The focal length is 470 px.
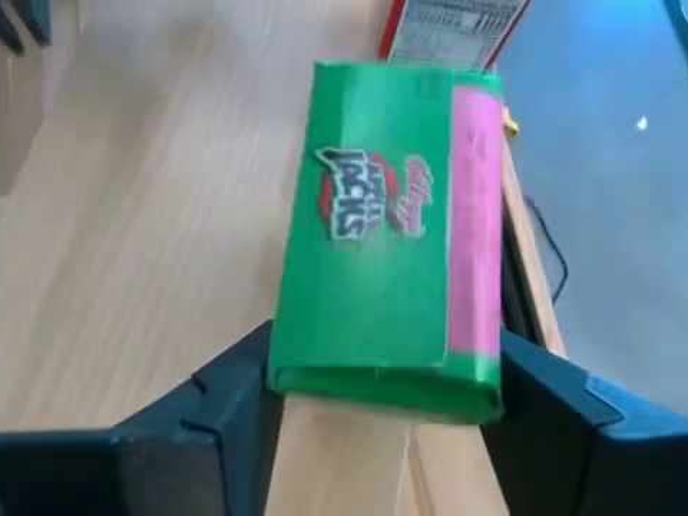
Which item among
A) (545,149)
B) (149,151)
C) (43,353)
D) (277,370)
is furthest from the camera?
(545,149)

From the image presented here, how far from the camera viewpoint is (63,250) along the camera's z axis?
19.9 cm

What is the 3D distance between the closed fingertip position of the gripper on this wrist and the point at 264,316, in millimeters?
102

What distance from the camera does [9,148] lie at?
354 mm

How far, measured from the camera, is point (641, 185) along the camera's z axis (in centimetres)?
143.5

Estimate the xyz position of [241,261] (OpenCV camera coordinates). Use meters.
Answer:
(-0.046, 0.002, 0.207)

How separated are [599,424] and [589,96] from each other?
1.712m

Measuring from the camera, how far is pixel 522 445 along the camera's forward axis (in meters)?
0.080

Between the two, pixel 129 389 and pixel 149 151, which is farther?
pixel 149 151

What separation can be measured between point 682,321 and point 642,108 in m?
0.690

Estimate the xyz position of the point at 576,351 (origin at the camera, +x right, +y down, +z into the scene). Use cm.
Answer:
(63.5, 25.7, 127.7)

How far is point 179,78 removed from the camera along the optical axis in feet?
0.746

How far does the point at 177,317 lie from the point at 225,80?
11.8 centimetres

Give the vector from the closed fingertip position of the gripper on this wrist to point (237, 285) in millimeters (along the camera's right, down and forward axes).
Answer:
(-56, -7, 94)

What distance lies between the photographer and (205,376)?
0.243 ft

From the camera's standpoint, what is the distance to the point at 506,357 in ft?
0.278

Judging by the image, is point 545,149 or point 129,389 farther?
point 545,149

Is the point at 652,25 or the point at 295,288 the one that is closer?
the point at 295,288

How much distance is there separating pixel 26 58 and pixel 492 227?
438 mm

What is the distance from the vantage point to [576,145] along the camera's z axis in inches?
57.00

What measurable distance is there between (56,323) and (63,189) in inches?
2.37

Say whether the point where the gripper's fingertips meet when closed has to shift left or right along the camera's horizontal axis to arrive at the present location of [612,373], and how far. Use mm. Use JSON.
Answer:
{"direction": "right", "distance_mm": 722}

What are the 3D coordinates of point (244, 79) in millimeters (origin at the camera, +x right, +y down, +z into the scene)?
(-50, -89, 231)

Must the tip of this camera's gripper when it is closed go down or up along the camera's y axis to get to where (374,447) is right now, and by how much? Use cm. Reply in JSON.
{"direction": "down", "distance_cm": 5.9}

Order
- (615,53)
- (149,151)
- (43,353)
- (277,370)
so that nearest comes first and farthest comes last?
1. (277,370)
2. (43,353)
3. (149,151)
4. (615,53)

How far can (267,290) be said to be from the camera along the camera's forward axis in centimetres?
20.5

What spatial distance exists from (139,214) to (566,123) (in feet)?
5.041
